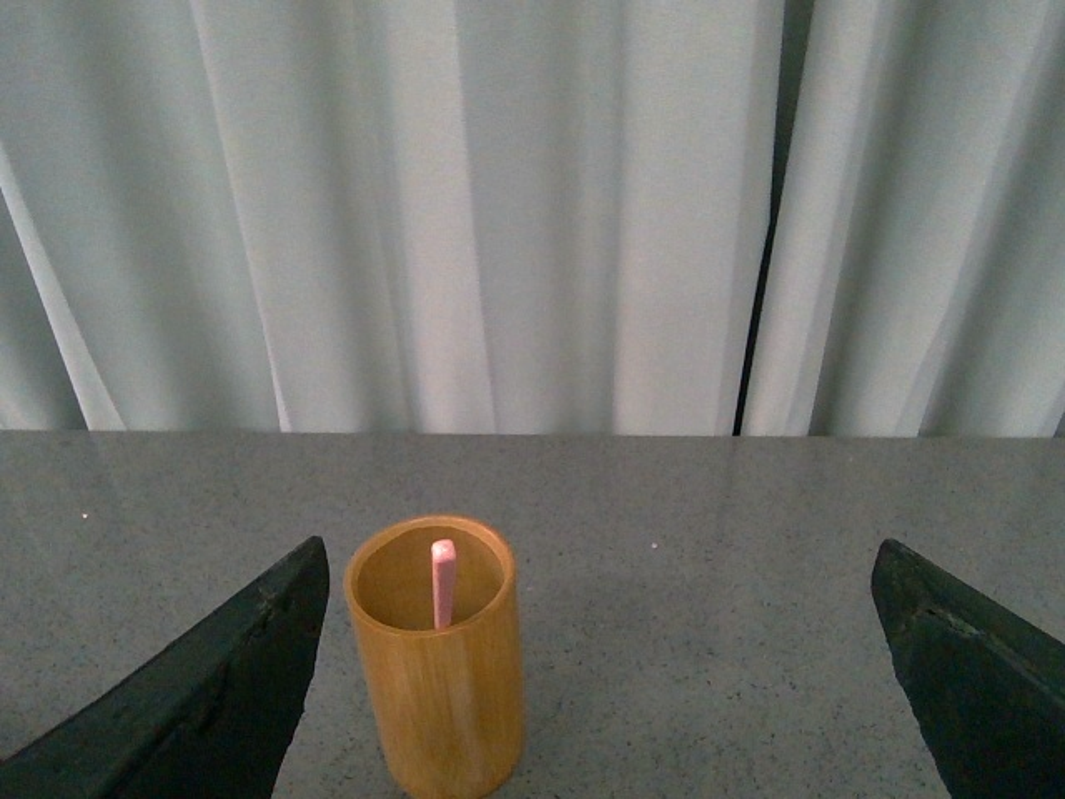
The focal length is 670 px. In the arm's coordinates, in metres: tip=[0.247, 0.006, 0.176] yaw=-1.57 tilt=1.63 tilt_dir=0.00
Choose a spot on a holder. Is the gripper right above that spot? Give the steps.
Holder: at (436, 660)
Where the gripper would land: below the picture
Error right in the picture ≈ -0.055 m
Error up in the picture ≈ 0.130 m
Picture right, in the arm's axes = (cos(yaw), sin(yaw)) = (cos(-1.57), sin(-1.57)) = (0.001, -1.000)
Picture up, in the arm's axes = (-sin(yaw), cos(yaw)) = (1.000, 0.001)
Move = error right × picture right + error up × picture up = -0.055 × (0.001, -1.000) + 0.130 × (1.000, 0.001) = (0.130, 0.055) m
Target = tip + move = (0.247, 0.006) + (0.130, 0.055) = (0.377, 0.061) m
Distance to move = √(0.130² + 0.055²) = 0.141 m
Lined up (within 0.02 m)? 0.141 ≥ 0.02, so no
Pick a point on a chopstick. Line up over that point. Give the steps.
Chopstick: at (443, 585)
Where the gripper would land: below the picture
Error right in the picture ≈ -0.043 m
Error up in the picture ≈ 0.105 m
Picture right, in the arm's axes = (cos(yaw), sin(yaw)) = (cos(-1.57), sin(-1.57)) = (0.001, -1.000)
Picture up, in the arm's axes = (-sin(yaw), cos(yaw)) = (1.000, 0.001)
Move = error right × picture right + error up × picture up = -0.043 × (0.001, -1.000) + 0.105 × (1.000, 0.001) = (0.105, 0.043) m
Target = tip + move = (0.247, 0.006) + (0.105, 0.043) = (0.352, 0.049) m
Distance to move = √(0.105² + 0.043²) = 0.113 m
Lined up already (within 0.02 m)? 0.113 ≥ 0.02, so no
